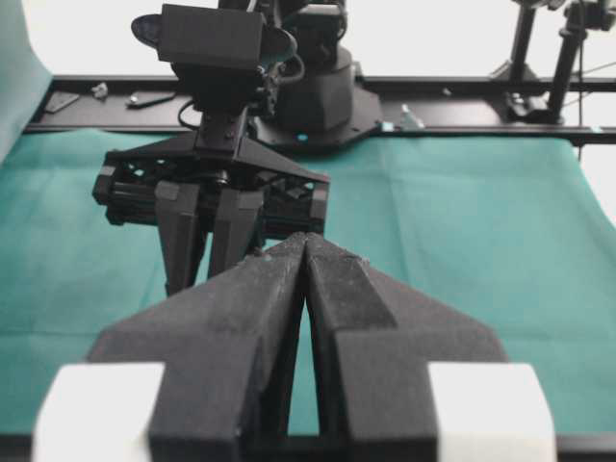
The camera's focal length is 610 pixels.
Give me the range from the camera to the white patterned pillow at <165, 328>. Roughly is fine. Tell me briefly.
There isn't a white patterned pillow in this view.

how far is the point at <436, 257> from the point at <33, 276> in real life
Roughly is fine. Use a full sentence.
A straight line from the point at <33, 276> to the point at <436, 257> would be 35 centimetres long.

From the camera's point of view, which is nearer: the point at <218, 237> or the point at <39, 218>? Use a full sentence.
In the depth comparison of the point at <218, 237> and the point at <39, 218>, the closer one is the point at <218, 237>.

Give the pixel coordinates of a black frame rail.
<461, 87>

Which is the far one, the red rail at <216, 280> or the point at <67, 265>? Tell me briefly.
There isn't a red rail in this view.

